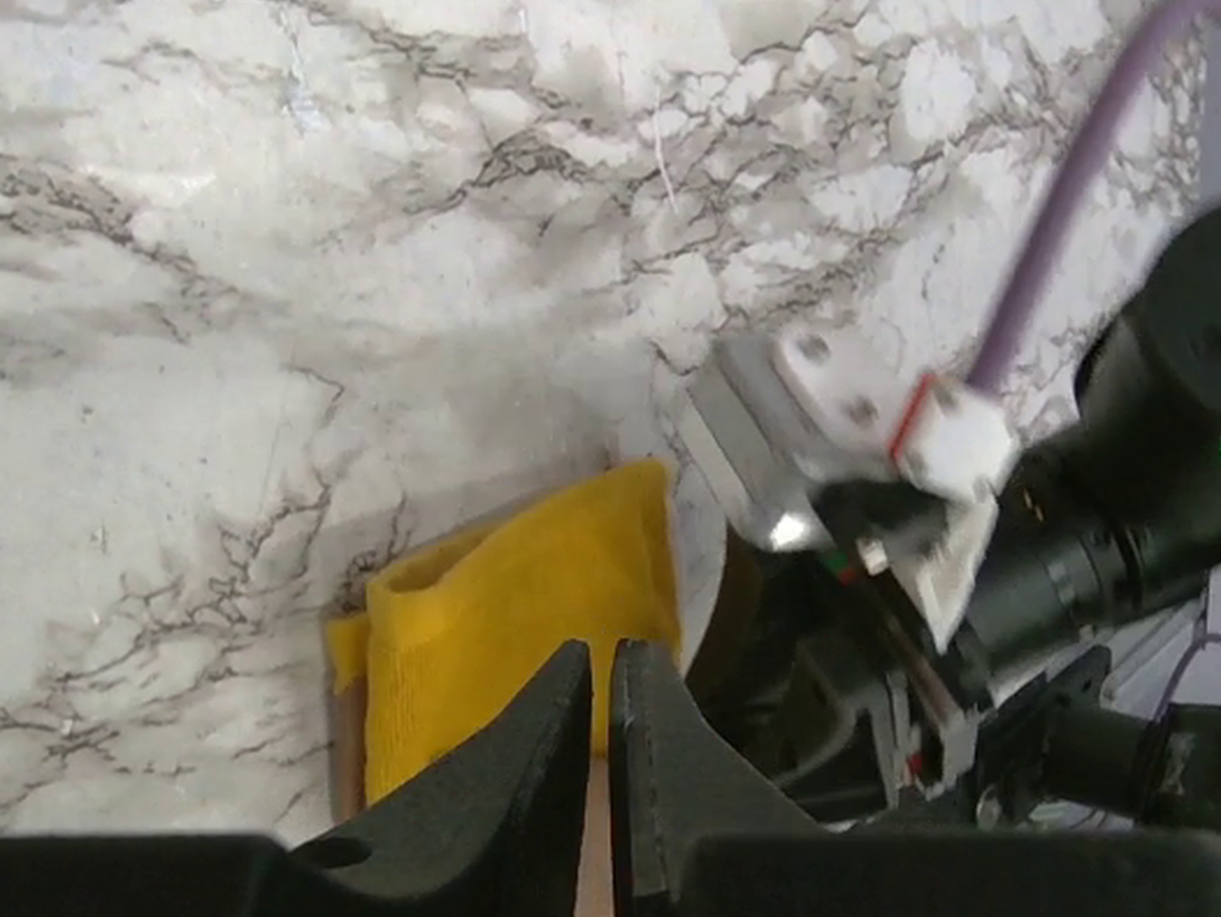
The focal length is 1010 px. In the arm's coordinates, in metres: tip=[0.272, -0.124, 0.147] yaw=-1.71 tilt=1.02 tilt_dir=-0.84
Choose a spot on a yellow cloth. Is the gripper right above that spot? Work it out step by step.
Yellow cloth: pixel (551, 579)
Spot straight below the gripper: (208, 549)
Offset right in the image ~ 0.095 m
Offset up in the image ~ -0.019 m
Image right, in the arm's axes = (cos(yaw), sin(yaw)) = (cos(-1.71), sin(-1.71)) = (-0.139, -0.990)
Image up, in the arm's axes = (-sin(yaw), cos(yaw)) = (0.990, -0.139)
Move = offset right * image right + offset up * image up = 0.095 * (-0.139, -0.990) + (-0.019) * (0.990, -0.139) = (-0.032, -0.091) m
New position = tip + move = (0.272, -0.124) + (-0.032, -0.091) = (0.240, -0.215) m
Length of the move = sqrt((-0.032)**2 + (-0.091)**2) = 0.096 m
Lined up (within 0.02 m)? 0.096 >= 0.02, so no
